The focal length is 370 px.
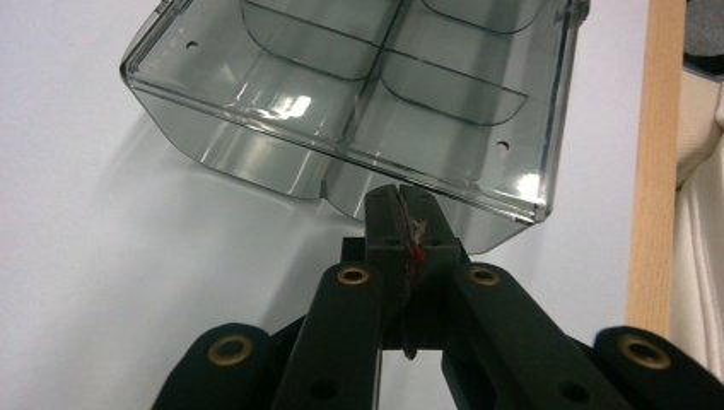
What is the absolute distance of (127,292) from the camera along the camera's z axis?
126 mm

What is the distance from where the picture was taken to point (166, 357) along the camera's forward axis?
0.394ft

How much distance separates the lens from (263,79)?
0.532 feet

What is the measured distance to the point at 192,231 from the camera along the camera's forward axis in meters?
0.136

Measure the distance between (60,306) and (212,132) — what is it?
79 mm

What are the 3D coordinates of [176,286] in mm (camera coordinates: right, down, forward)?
(-65, 28, 128)

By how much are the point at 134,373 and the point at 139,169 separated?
0.241 ft

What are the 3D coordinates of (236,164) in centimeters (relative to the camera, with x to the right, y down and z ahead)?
(-4.4, -1.4, 13.1)

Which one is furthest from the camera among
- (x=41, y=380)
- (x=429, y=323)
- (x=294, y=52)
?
(x=294, y=52)

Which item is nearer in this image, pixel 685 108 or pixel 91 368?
pixel 91 368

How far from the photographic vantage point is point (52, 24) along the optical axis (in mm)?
165

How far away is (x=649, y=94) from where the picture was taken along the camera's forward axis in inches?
8.15

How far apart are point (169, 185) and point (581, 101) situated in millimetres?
187

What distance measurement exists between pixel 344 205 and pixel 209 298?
57mm

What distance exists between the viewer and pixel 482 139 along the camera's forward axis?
158 mm

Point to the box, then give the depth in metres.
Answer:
(359, 94), 0.163 metres

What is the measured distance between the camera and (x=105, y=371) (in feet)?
0.384

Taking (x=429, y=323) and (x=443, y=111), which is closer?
(x=429, y=323)
